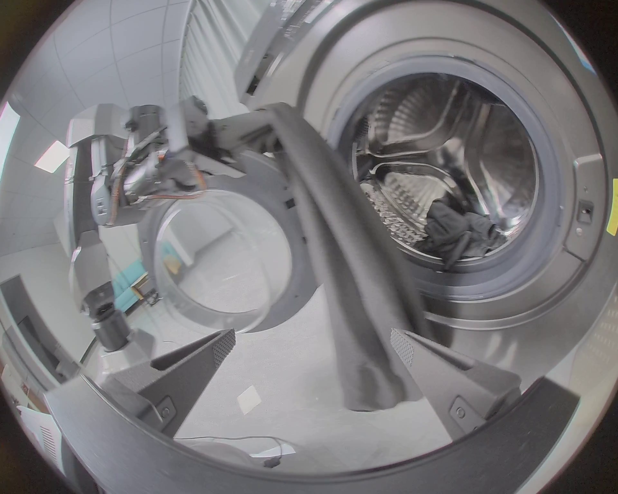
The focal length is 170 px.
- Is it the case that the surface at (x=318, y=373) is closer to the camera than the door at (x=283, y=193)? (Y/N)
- N
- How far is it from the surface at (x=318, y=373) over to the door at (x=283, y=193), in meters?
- About 0.551 meters apart.
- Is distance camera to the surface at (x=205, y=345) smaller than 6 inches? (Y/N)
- Y
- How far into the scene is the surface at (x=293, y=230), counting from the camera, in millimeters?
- 319 millimeters from the camera.
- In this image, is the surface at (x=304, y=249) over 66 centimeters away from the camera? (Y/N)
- N
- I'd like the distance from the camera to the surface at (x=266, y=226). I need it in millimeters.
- The surface at (x=266, y=226) sits about 308 millimeters away.
